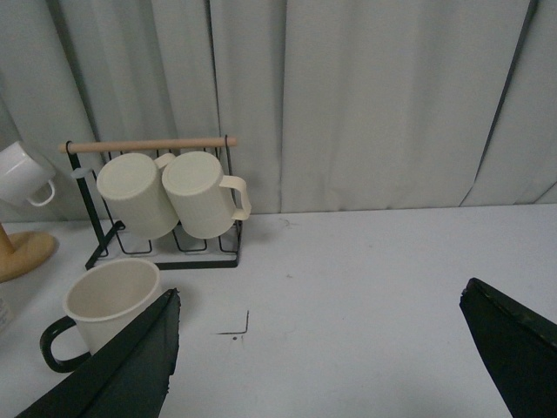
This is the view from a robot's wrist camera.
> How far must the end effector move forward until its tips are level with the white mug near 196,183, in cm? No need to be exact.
~31 cm
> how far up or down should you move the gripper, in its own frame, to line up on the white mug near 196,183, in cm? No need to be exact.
11 cm down
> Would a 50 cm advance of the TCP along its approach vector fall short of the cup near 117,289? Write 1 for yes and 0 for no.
0
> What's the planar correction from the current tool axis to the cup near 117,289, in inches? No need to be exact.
8 in left; 8 in down
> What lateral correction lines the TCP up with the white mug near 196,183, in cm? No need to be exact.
11 cm left
